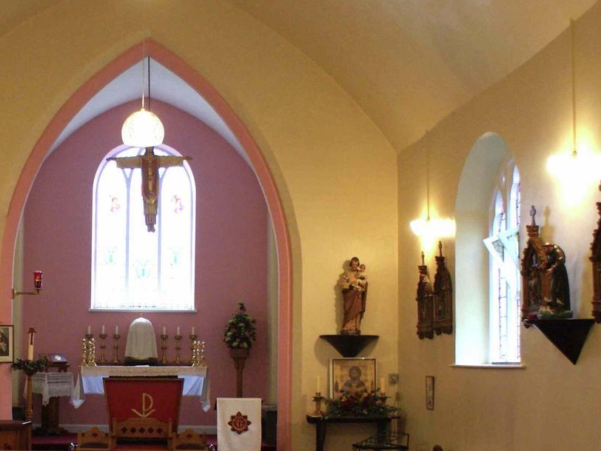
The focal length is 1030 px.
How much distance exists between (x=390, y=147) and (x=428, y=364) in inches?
92.1

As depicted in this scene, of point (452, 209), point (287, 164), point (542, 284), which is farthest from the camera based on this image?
point (287, 164)

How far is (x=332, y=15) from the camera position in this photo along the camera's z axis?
9.09m

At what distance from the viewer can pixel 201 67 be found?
10214 mm

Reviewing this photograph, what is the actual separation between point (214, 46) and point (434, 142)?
96.7 inches

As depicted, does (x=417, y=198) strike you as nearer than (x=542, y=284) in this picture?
No

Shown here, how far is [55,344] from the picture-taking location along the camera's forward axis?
1495cm

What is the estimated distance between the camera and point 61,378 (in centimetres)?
1414

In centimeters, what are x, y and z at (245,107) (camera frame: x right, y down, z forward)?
(-55, -116, 1025)

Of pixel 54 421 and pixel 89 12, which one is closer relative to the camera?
pixel 89 12

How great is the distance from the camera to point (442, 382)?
886 cm

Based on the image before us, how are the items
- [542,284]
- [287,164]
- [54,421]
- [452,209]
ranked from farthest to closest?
[54,421] > [287,164] > [452,209] > [542,284]

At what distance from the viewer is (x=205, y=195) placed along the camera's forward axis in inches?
615

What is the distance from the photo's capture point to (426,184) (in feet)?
30.9

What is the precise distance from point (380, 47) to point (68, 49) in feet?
10.1

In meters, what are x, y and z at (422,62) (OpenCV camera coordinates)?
(0.96, -1.30, 8.61)

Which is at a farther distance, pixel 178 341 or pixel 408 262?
pixel 178 341

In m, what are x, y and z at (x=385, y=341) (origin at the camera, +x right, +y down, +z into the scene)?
(0.82, 1.13, 10.16)

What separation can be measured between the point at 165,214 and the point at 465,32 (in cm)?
876

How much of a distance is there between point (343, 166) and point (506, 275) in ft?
8.53

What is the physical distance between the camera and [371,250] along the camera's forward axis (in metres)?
10.3

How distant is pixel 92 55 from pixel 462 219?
3.94m

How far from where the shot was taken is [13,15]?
9.62 m
